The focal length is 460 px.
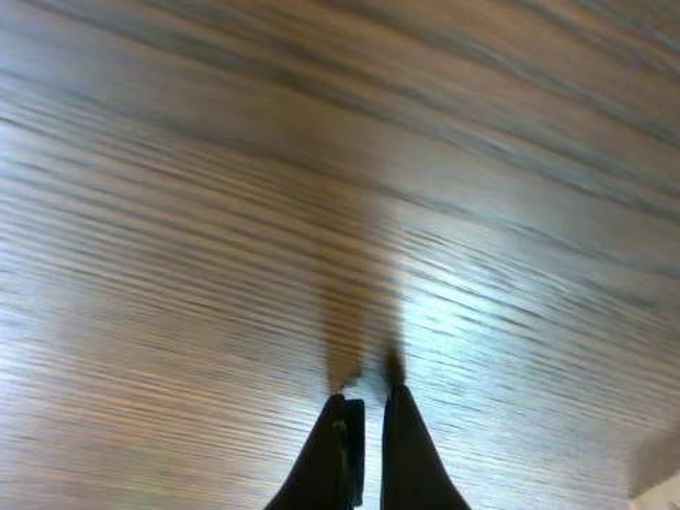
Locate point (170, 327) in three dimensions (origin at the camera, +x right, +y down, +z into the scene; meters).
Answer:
(-0.031, 0.013, 0.085)

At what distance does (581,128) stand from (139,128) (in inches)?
2.36

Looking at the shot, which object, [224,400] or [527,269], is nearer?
[527,269]

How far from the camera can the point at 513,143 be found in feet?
0.208

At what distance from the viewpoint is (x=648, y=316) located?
3.30 inches

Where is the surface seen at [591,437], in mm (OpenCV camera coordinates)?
(61, 44, 108)

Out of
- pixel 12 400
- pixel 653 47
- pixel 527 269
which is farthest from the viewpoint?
pixel 12 400

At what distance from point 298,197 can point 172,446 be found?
74 mm

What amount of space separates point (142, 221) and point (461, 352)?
6.2 centimetres

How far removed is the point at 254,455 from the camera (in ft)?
0.364

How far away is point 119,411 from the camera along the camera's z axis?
0.328 ft

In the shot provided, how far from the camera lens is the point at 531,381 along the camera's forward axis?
0.311ft

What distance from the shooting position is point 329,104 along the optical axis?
60 millimetres

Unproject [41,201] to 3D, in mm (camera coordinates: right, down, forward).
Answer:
(-44, -8, 69)

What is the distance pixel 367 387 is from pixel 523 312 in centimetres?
3.5

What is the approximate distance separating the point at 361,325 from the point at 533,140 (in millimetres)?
42

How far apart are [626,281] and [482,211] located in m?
0.032

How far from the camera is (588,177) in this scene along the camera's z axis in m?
0.066

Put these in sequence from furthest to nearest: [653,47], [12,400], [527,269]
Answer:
[12,400]
[527,269]
[653,47]

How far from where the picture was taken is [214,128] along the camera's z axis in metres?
0.062

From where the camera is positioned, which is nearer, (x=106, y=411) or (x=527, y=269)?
(x=527, y=269)

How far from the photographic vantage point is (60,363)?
0.090m
